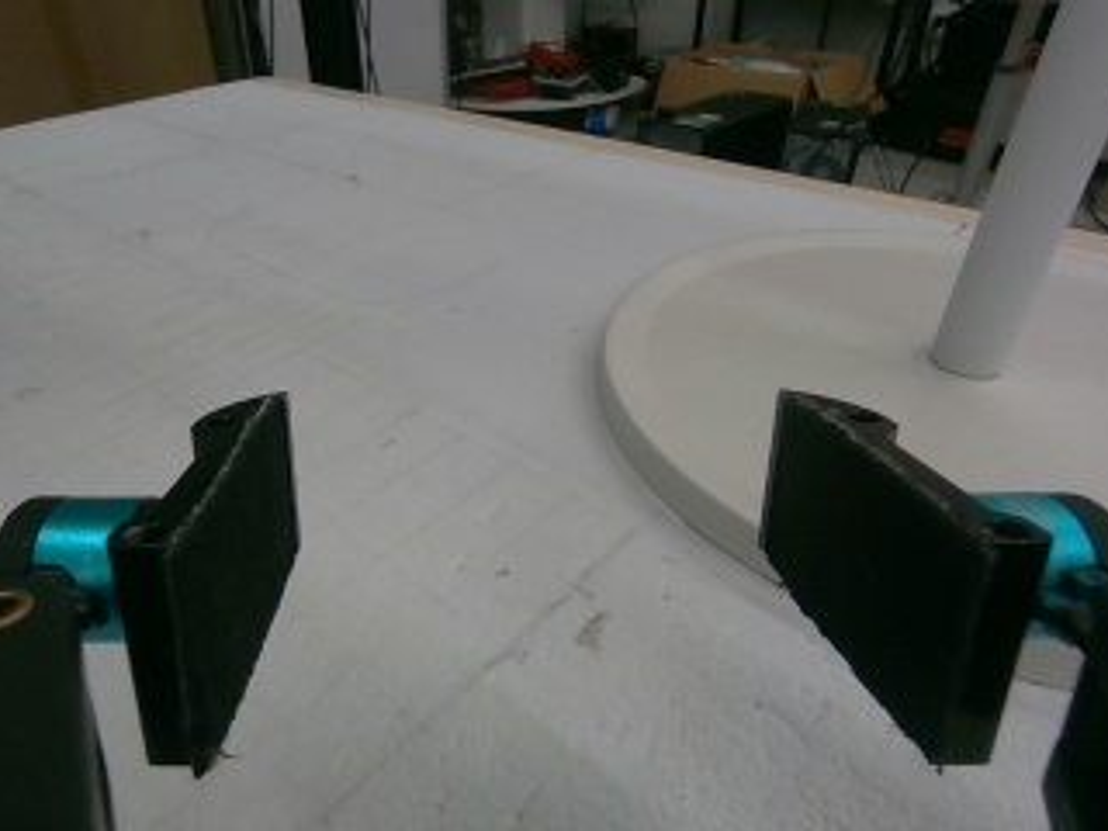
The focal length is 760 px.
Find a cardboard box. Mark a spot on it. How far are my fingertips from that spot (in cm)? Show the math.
Where the fingertips would meet: at (511, 458), depth ~ 11.2 cm
Cardboard box: at (725, 67), depth ~ 233.4 cm
Forward = object depth - fingertip depth = 233.4 - 11.2 = 222.2 cm
Right of the fingertips ~ 84.2 cm
Down from the fingertips ~ -108.9 cm
Total distance = sqrt(forward**2 + right**2 + down**2) = sqrt(222.2**2 + 84.2**2 + (-108.9)**2) = 261.4 cm
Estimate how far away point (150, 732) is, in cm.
7.0
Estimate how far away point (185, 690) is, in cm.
6.9
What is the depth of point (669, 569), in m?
0.171
